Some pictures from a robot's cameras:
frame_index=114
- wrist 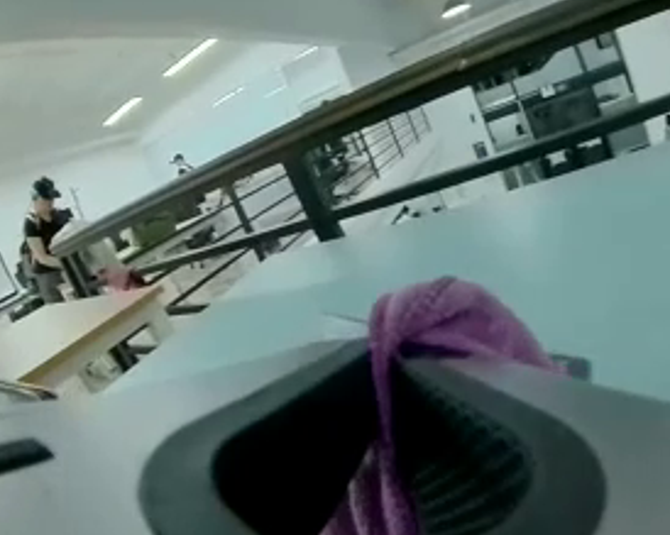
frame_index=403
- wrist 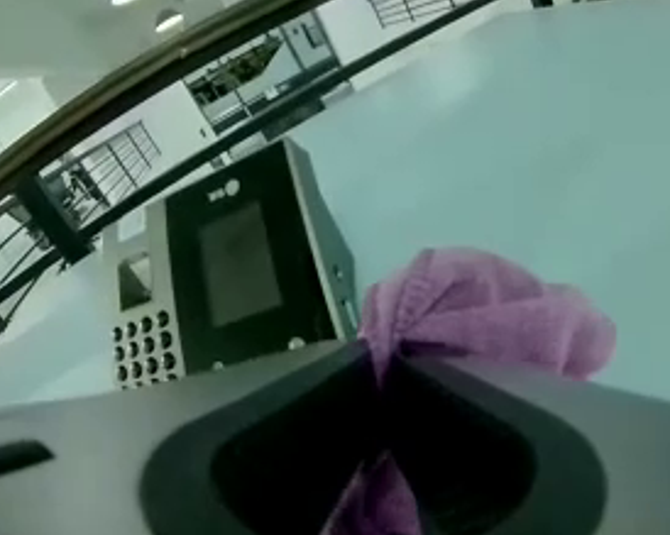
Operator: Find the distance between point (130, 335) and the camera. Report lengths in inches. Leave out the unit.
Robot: 8.7
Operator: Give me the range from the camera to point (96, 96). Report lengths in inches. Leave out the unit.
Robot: 24.4
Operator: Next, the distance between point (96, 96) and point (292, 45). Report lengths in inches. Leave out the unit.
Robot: 255.2
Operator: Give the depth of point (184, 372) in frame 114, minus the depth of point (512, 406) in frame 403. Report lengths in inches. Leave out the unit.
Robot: 16.3
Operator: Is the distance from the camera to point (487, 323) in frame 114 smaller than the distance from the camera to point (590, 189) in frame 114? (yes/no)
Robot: Yes.
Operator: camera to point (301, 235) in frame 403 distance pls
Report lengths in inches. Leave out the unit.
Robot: 7.2
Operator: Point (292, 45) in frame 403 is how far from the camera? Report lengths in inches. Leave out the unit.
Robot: 233.4
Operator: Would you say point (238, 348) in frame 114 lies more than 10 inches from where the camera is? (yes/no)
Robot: Yes.
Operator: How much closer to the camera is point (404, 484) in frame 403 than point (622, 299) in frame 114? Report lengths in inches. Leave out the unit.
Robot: 5.3
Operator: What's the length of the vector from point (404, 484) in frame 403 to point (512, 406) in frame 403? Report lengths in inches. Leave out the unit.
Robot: 2.2
